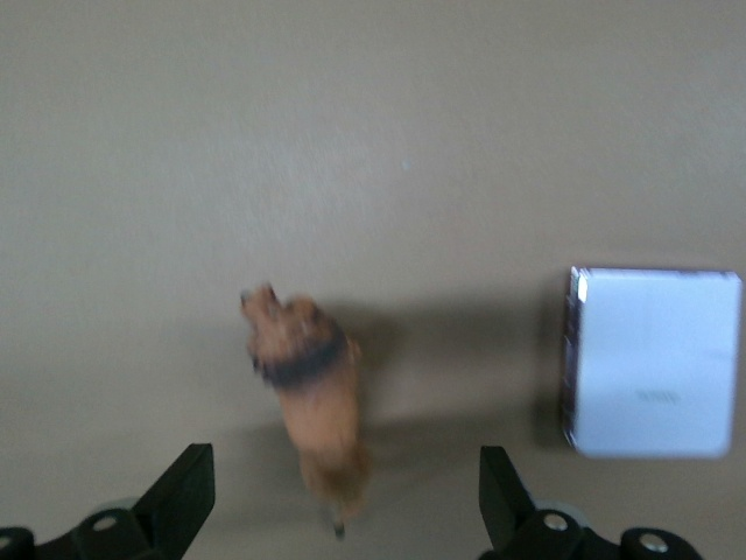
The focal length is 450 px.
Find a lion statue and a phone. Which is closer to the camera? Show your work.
Lion statue: at (309, 403), depth ≈ 16.8 cm
Phone: at (657, 361), depth ≈ 20.9 cm
Comparison: 16.8 < 20.9
Closer: lion statue
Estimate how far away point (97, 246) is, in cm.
21.4
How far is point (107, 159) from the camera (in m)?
0.21
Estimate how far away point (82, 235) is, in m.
0.21
